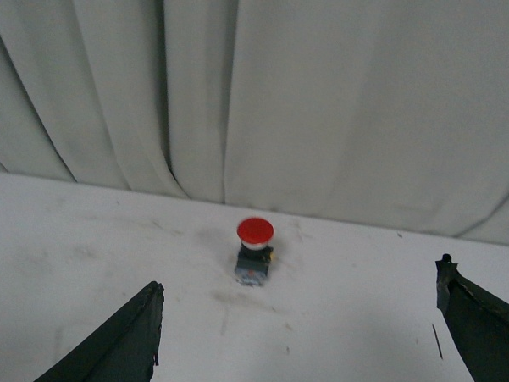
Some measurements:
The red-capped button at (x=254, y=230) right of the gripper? No
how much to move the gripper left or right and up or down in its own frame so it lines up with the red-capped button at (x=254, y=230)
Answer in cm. The sideways and vertical offset from the gripper's axis to the red-capped button at (x=254, y=230) is 1.4cm left and 12.8cm down.
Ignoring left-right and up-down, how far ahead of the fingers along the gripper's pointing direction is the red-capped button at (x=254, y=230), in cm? Measured along the approach axis, the fingertips are short of the red-capped button at (x=254, y=230) by 21.7cm.
